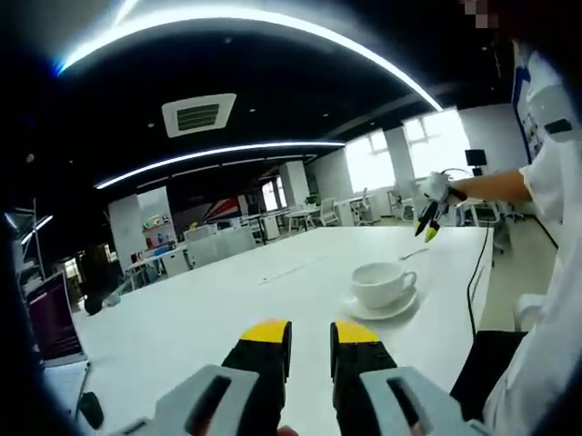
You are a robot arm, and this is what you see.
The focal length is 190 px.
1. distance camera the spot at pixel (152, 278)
331.2cm.
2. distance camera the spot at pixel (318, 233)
120.2cm.
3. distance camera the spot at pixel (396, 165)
433.1cm.
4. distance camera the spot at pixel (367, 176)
520.8cm.
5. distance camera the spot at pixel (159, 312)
47.2cm.
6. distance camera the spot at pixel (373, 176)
507.9cm.
